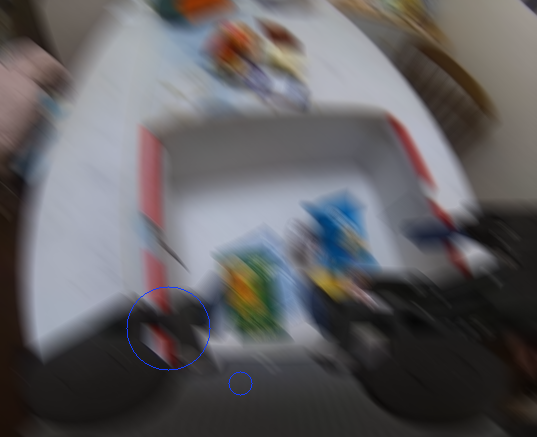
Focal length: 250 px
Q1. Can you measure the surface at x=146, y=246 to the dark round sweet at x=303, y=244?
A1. 181 millimetres

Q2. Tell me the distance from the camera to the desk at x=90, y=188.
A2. 288 millimetres

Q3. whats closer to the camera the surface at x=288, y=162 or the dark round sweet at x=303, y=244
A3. the dark round sweet at x=303, y=244

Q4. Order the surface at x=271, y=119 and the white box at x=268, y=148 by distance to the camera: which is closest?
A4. the surface at x=271, y=119

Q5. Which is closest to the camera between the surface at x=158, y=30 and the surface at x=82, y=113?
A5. the surface at x=82, y=113

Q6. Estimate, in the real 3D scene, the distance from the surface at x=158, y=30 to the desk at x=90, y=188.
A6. 484 millimetres

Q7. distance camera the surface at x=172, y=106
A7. 358 millimetres

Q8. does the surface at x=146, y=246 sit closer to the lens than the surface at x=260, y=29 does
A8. yes

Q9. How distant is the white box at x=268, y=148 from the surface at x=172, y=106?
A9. 202 millimetres

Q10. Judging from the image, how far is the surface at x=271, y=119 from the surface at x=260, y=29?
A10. 461 millimetres

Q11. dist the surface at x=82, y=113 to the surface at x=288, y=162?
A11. 389 millimetres

